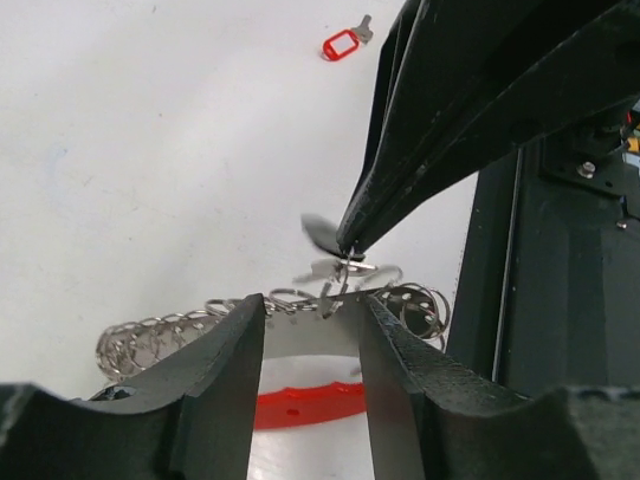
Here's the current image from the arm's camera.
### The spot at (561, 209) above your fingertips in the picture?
Yes.

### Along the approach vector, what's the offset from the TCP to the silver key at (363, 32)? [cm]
I'd say 39.7 centimetres.

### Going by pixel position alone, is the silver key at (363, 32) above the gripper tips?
Yes.

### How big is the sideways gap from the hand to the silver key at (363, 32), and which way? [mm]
Something like 52 millimetres right.

